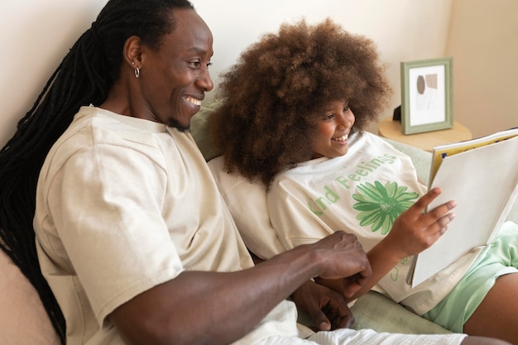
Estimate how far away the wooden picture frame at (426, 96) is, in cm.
228.7
